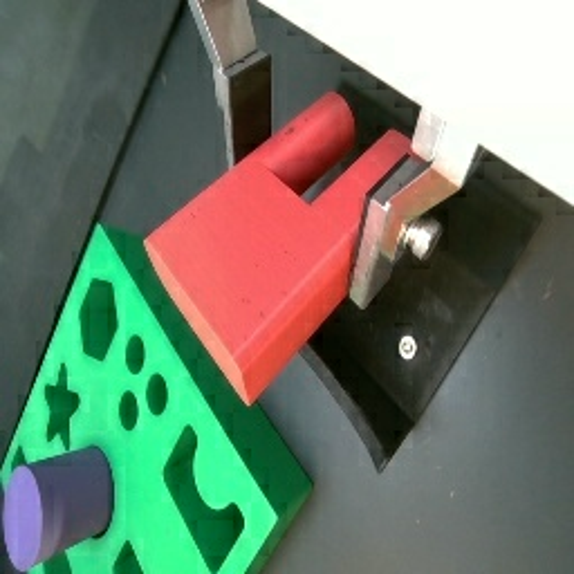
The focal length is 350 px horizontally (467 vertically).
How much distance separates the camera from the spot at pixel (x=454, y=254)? I'd estimate 7.8 in.
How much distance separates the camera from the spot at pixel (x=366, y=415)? I'd estimate 6.4 in.
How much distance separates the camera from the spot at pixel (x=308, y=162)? I'd estimate 6.6 in.
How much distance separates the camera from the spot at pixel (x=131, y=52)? I'd estimate 13.0 in.
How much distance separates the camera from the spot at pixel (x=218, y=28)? I'd estimate 5.4 in.
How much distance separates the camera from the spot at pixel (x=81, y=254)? I'd estimate 15.0 in.
